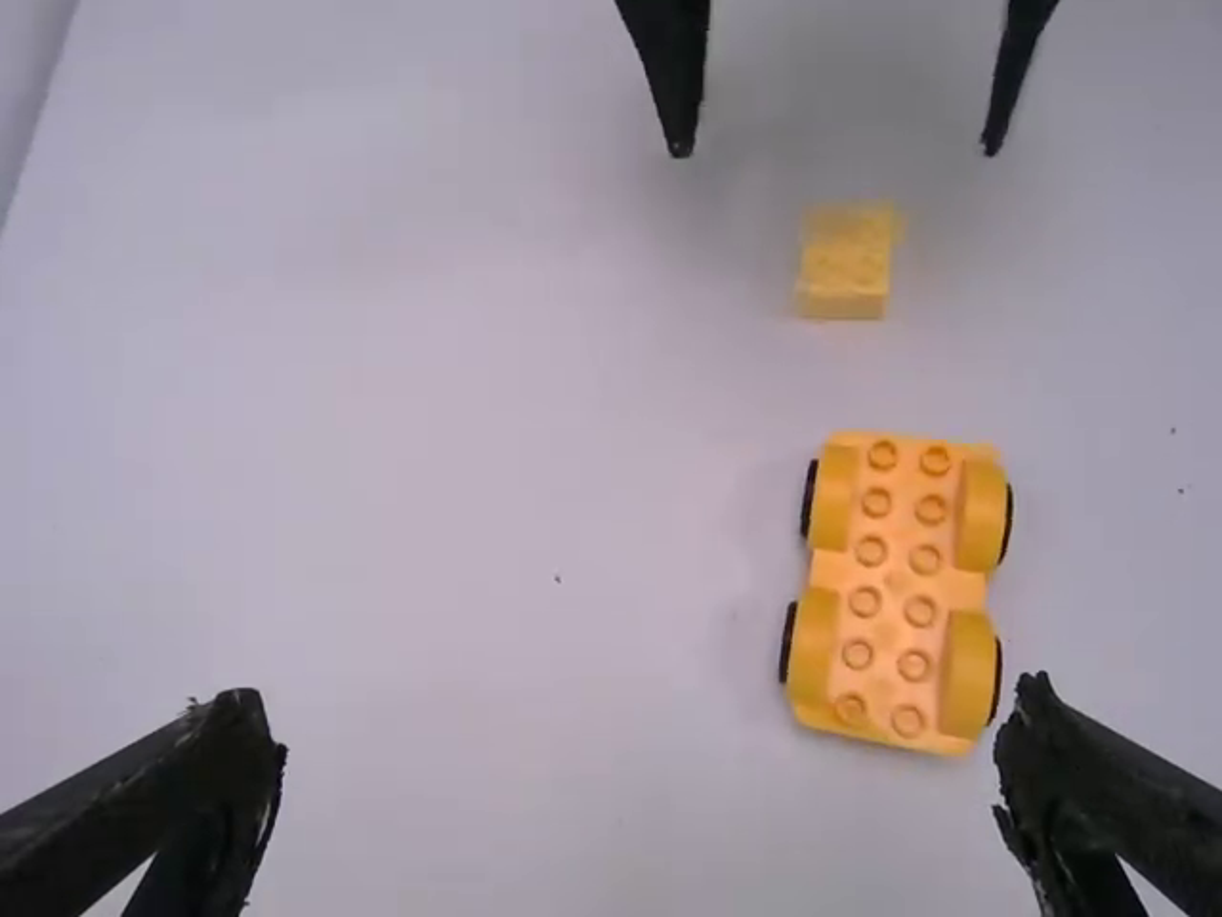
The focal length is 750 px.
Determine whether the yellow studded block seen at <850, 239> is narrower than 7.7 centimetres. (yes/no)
yes
